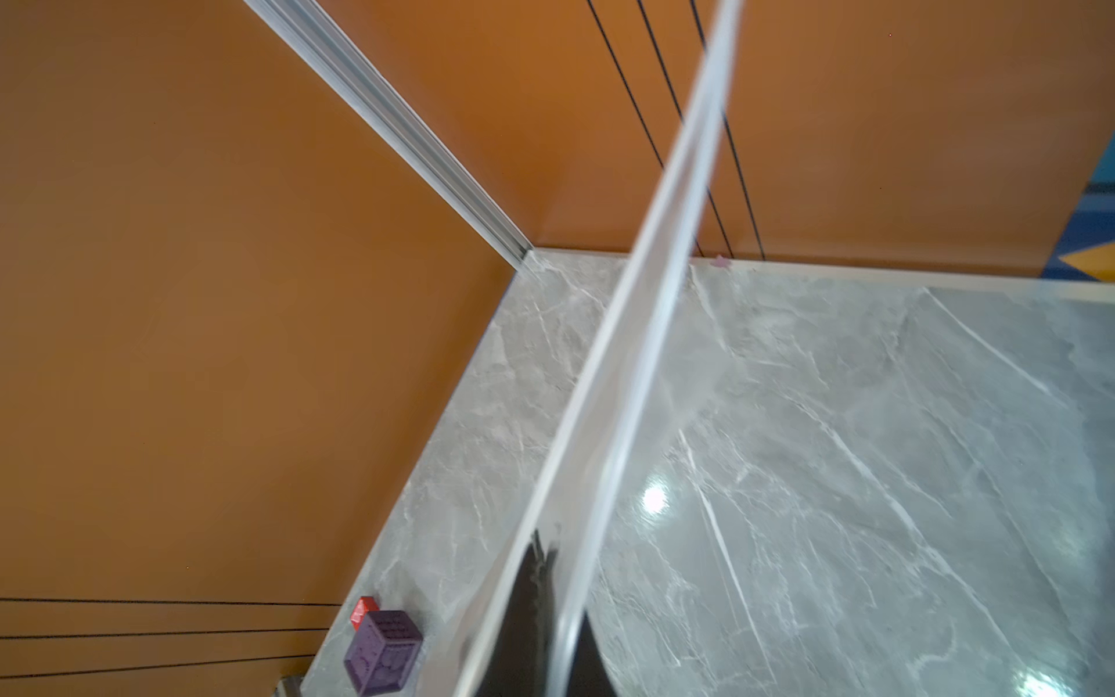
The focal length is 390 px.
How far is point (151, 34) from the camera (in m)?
0.381
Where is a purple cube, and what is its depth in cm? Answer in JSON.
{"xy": [385, 647], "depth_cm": 42.9}
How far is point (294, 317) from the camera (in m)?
0.506
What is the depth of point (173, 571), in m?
0.467
